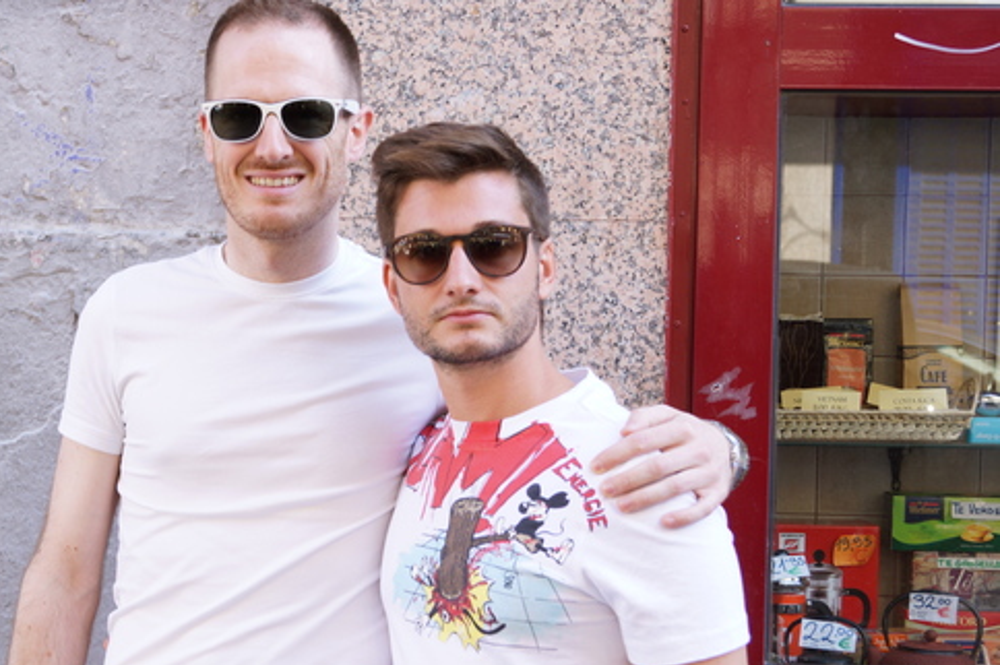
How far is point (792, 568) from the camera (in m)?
2.448
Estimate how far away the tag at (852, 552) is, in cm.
252.0
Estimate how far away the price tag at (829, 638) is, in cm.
236.0
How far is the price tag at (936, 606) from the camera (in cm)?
244.0
